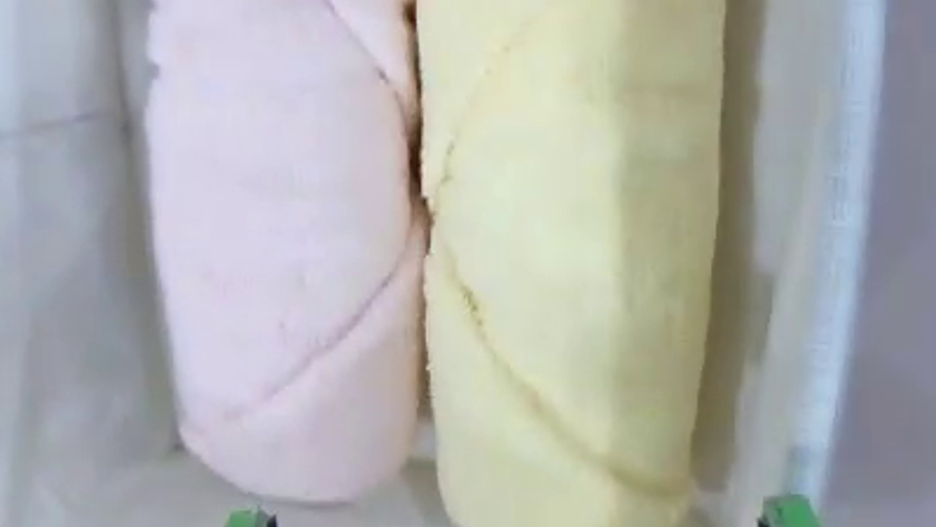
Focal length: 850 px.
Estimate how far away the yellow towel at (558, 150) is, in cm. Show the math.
Actual size ≈ 7.4 cm
Endpoints: (425, 155), (722, 145)
Size in the image = sqrt((722 - 425)^2 + (155 - 145)^2) = 297 px
Distance = focal length * actual size / size in the image = 850 * 7.4 / 297 = 21.2 cm
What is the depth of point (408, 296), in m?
0.232
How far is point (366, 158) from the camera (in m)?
0.213
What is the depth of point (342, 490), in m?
0.253
